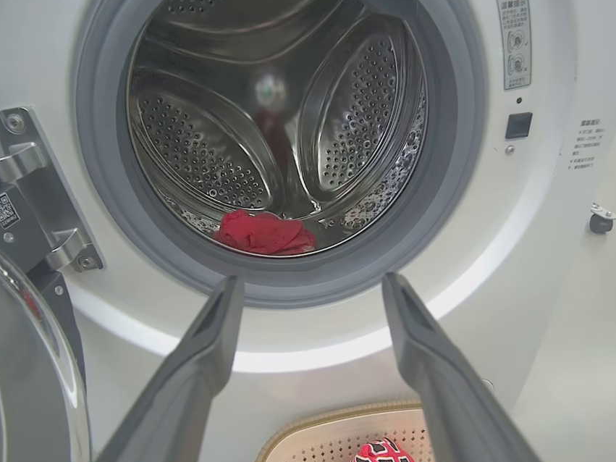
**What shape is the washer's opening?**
The opening is round.

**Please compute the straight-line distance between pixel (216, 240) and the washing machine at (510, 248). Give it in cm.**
31.1 centimetres

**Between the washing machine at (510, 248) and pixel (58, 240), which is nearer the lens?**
pixel (58, 240)

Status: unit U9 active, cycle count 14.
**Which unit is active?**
U9

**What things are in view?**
Washing machine, red cloth, basket, patterned red fabric, gripper fingers

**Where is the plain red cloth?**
The plain red cloth is inside the drum of the washing machine.

